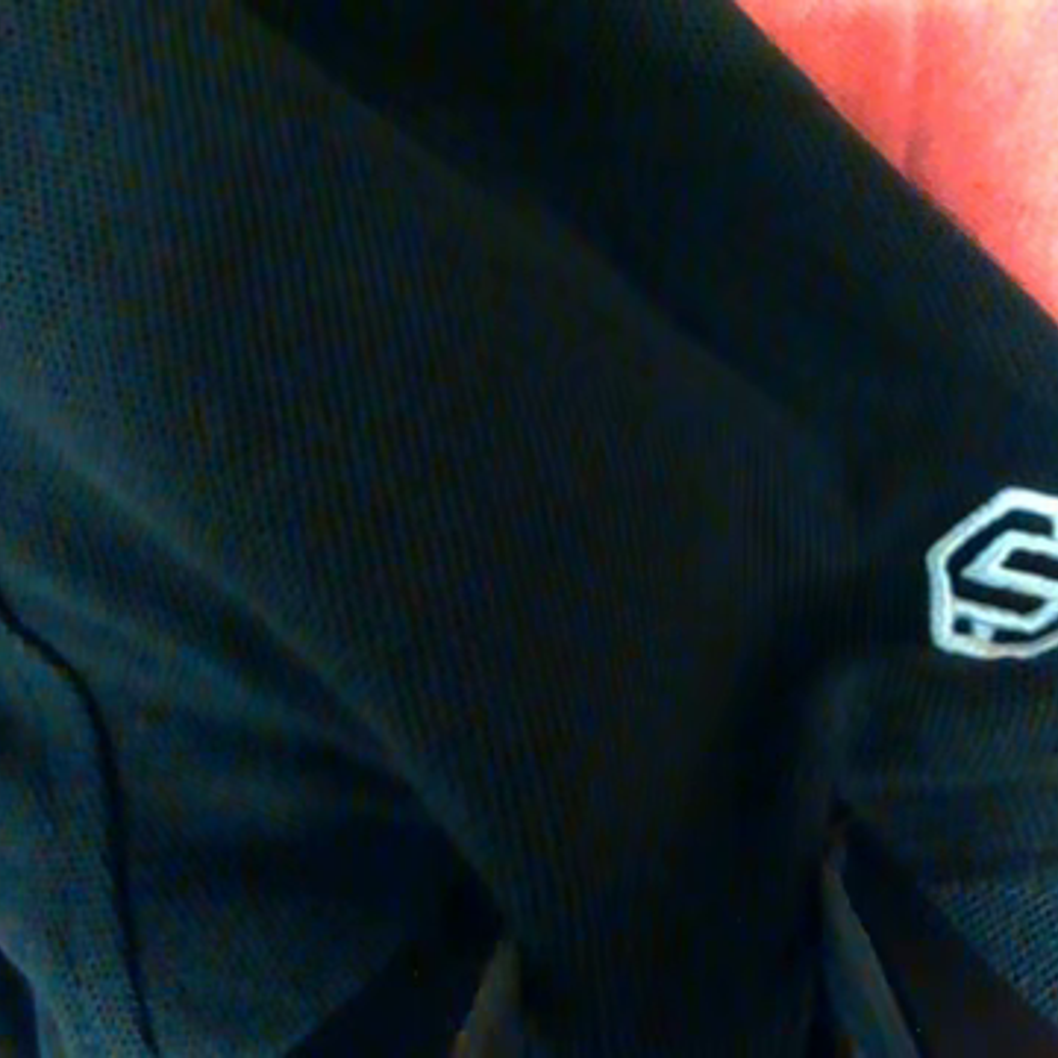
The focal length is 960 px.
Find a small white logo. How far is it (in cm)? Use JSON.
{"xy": [1024, 562], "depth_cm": 8.8}
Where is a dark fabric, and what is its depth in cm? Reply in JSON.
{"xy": [392, 383], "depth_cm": 8.3}
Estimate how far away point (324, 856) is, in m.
0.095
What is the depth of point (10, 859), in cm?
9.8
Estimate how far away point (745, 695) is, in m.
0.088
